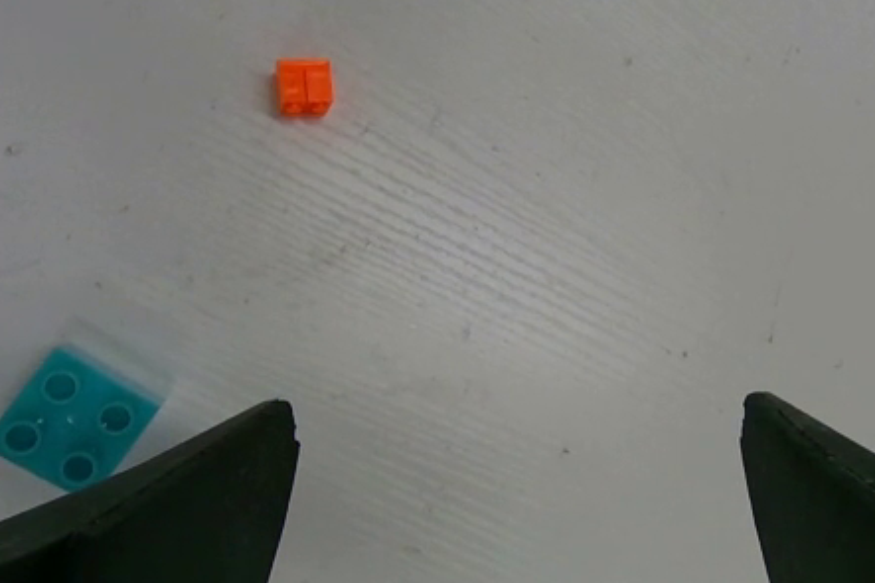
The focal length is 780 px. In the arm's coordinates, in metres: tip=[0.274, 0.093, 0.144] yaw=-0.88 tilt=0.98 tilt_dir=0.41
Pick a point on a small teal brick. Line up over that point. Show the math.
Small teal brick: pixel (74, 423)
Going straight down, the gripper lands at: (394, 388)
Error right in the picture ~ -0.090 m
Error up in the picture ~ -0.006 m
Picture right, in the arm's axes = (cos(yaw), sin(yaw)) = (cos(-0.88), sin(-0.88)) = (0.637, -0.771)
Picture up, in the arm's axes = (-sin(yaw), cos(yaw)) = (0.771, 0.637)
Move = error right * picture right + error up * picture up = -0.090 * (0.637, -0.771) + (-0.006) * (0.771, 0.637) = (-0.062, 0.066) m
Target = tip + move = (0.274, 0.093) + (-0.062, 0.066) = (0.212, 0.159) m
Distance to move = sqrt((-0.062)**2 + 0.066**2) = 0.091 m
Lined up to begin with (within 0.02 m)? 0.091 >= 0.02, so no
